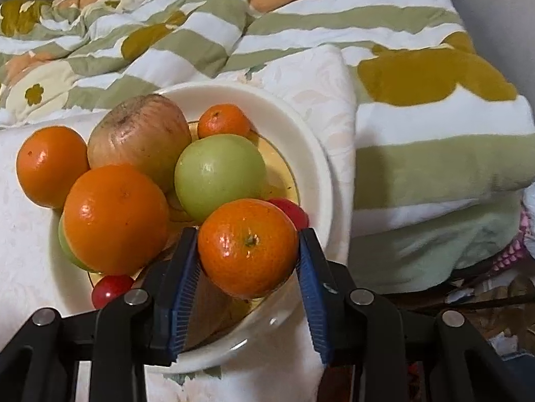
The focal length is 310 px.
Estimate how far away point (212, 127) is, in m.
0.20
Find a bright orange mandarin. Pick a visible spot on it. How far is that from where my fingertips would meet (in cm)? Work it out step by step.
Where the fingertips would meet: pixel (248, 245), depth ≈ 12.9 cm
Bright orange mandarin: pixel (246, 242), depth ≈ 10.0 cm
Ahead = object depth − fingertip depth = 10.0 − 12.9 = -2.9 cm
Right of the fingertips ≈ -0.1 cm
Down from the fingertips ≈ -0.9 cm
Straight-line distance = √(ahead² + right² + down²) = √((-2.9)² + (-0.1)² + (-0.9)²) = 3.0 cm
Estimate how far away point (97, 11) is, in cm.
82.6
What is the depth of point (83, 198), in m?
0.14
